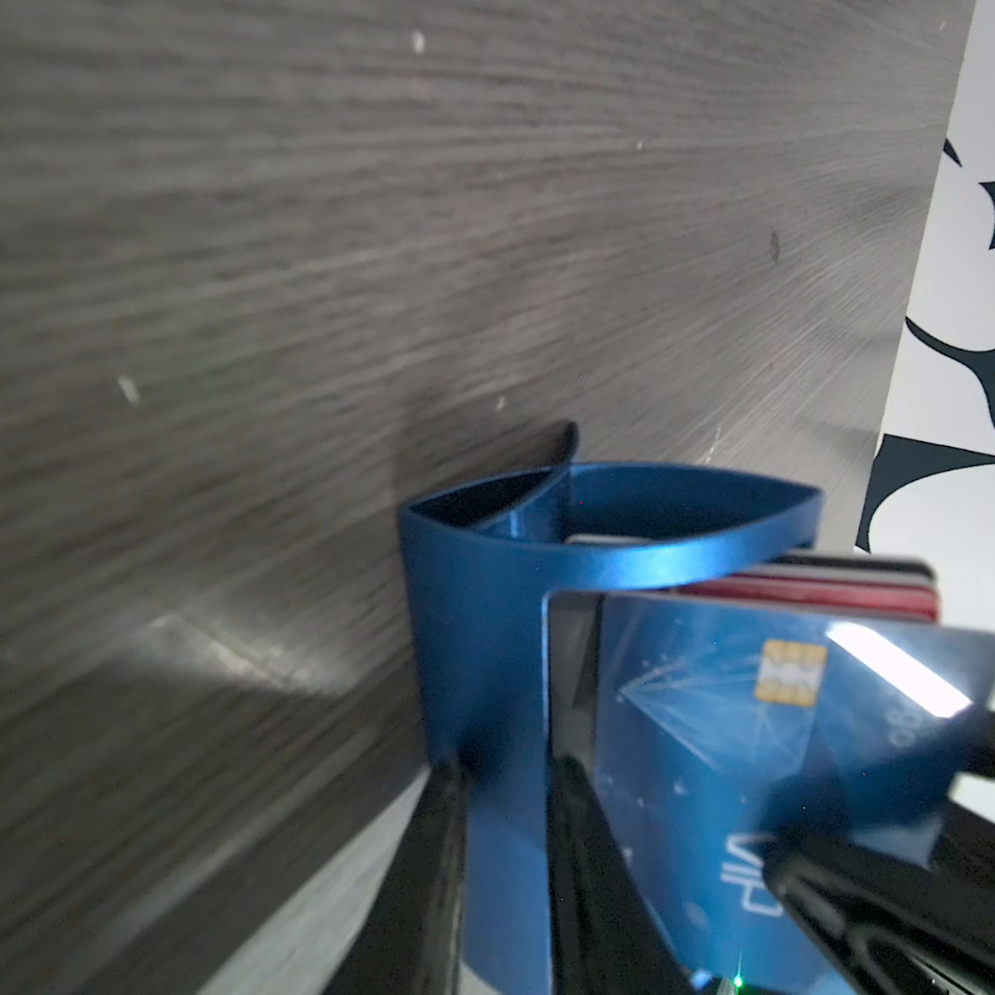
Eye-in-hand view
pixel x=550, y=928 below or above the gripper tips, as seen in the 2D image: below
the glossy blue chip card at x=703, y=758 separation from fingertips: 1.4 inches
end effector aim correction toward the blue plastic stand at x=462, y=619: left: 0.1 inches / up: 1.5 inches
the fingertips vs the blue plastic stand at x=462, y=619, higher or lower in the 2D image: lower
